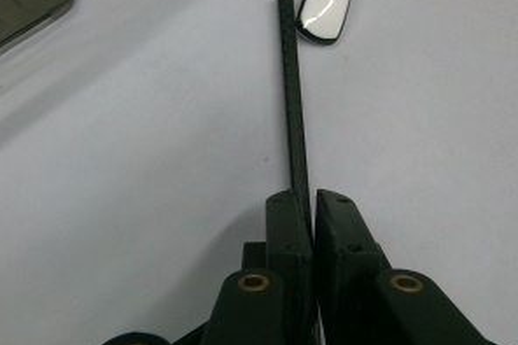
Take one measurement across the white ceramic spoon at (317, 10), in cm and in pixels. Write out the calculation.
True size ≈ 1.6 cm
Opposite edges: (302, 7), (344, 17)
Size in the image = √((344 - 302)² + (17 - 7)²) = 43 px
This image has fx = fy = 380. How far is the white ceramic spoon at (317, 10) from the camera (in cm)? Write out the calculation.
Depth = focal length × true size / size in the image = 380 × 1.6 / 43 = 14.1 cm
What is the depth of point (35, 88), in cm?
12.9
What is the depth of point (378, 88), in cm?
13.3
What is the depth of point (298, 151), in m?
0.12
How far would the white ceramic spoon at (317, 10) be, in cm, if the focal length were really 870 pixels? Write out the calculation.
Depth = focal length × true size / size in the image = 870 × 1.6 / 43 = 32.4 cm
